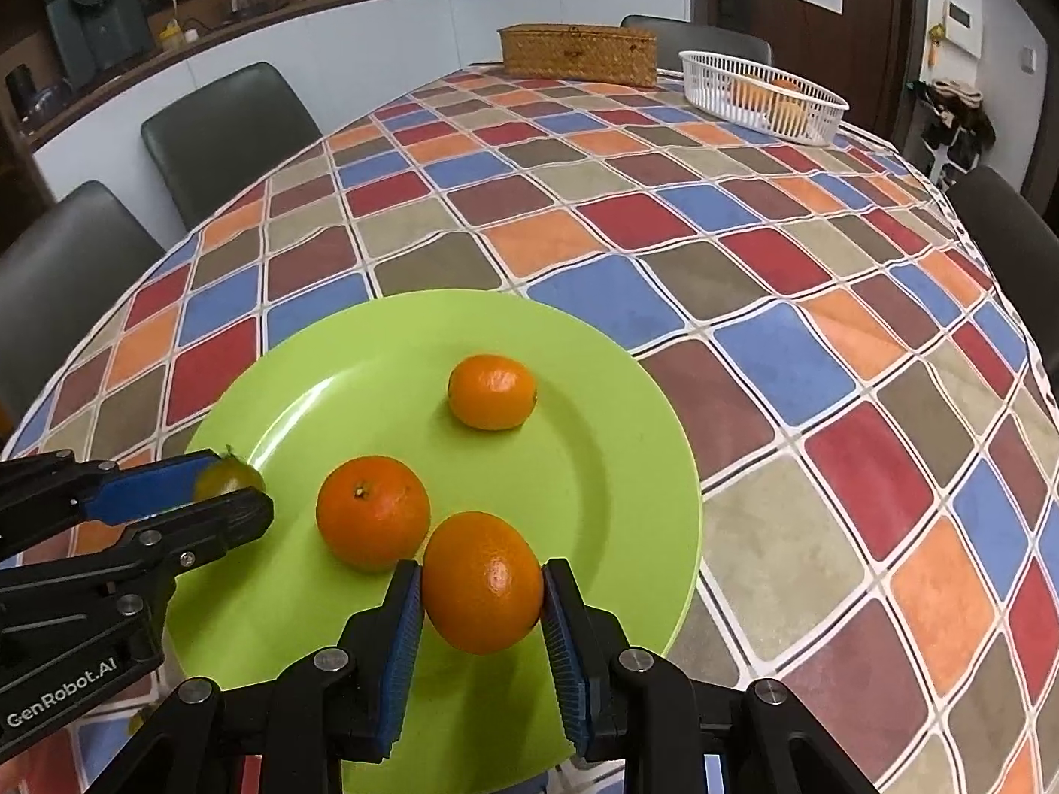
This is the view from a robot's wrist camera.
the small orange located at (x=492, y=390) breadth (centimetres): 3.5
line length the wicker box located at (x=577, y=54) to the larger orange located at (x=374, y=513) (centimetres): 76.7
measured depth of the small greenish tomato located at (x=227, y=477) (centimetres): 14.9
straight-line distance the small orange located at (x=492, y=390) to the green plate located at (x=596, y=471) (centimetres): 5.0
